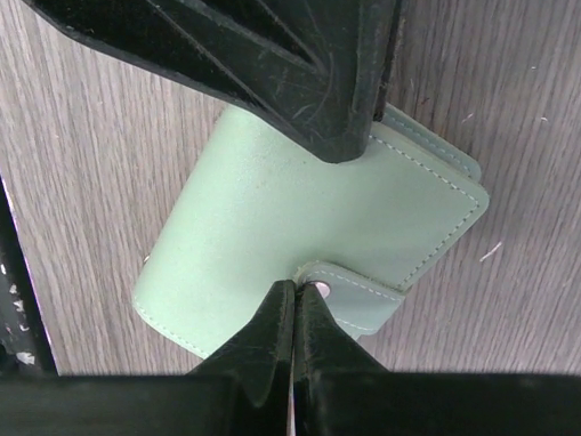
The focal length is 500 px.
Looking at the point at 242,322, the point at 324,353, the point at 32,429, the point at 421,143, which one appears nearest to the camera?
the point at 32,429

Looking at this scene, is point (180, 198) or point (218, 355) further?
point (180, 198)

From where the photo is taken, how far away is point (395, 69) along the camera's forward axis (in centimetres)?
14.2

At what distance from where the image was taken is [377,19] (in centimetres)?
8.0

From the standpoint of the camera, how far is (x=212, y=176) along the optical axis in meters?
0.146

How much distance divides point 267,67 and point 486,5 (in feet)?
0.222

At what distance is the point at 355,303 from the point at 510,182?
0.202ft

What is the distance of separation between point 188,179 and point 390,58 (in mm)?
77

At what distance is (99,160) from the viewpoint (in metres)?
0.171

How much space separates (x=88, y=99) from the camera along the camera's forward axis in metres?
0.160

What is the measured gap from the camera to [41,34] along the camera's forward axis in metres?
0.152

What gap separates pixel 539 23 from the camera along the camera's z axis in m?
0.131

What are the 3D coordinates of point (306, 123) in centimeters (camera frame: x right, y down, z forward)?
(0.4, -2.2, 11.6)

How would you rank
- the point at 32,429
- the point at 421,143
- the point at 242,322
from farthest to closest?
the point at 242,322 → the point at 421,143 → the point at 32,429

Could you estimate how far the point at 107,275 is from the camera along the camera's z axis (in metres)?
0.195

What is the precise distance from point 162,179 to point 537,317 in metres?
0.143

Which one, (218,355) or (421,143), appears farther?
(421,143)

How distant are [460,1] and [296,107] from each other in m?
0.058

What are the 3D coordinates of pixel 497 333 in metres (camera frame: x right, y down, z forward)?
(0.078, 0.044, 0.182)

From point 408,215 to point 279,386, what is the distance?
0.253 ft

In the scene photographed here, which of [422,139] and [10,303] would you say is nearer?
[422,139]

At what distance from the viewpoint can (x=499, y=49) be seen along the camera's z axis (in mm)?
135

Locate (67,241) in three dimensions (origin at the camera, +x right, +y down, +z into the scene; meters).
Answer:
(-0.085, 0.009, 0.190)
